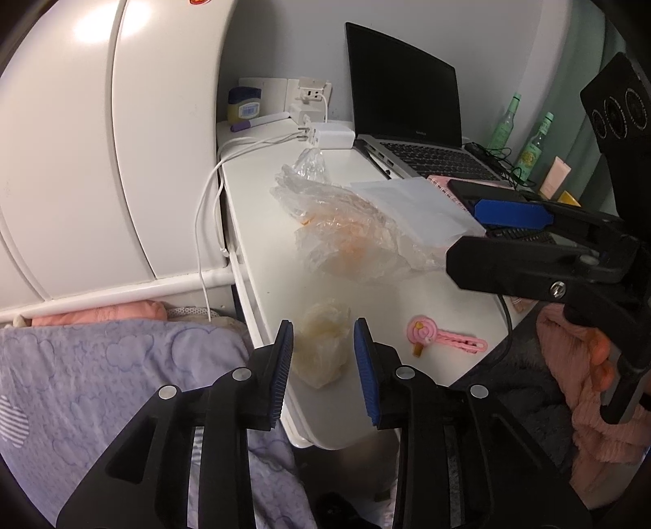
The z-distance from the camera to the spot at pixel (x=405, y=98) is 36 centimetres.
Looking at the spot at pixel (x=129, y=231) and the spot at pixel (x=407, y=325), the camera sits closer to the spot at pixel (x=407, y=325).
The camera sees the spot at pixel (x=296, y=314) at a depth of 14 centimetres.
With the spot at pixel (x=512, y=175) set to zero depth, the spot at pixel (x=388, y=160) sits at -20 centimetres.
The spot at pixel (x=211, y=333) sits 31 centimetres from the camera.
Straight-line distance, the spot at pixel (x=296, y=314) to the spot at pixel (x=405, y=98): 43 centimetres.
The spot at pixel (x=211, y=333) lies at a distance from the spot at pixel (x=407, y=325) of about 27 centimetres.
